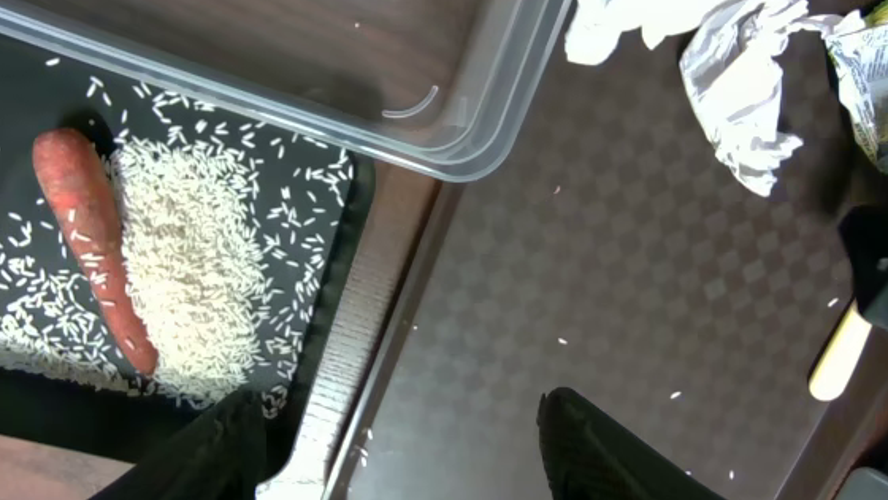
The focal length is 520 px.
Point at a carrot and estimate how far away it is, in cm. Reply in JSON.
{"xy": [67, 162], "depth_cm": 23.1}
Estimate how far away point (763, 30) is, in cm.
22.2
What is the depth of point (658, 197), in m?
0.283
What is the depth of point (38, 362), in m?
0.275
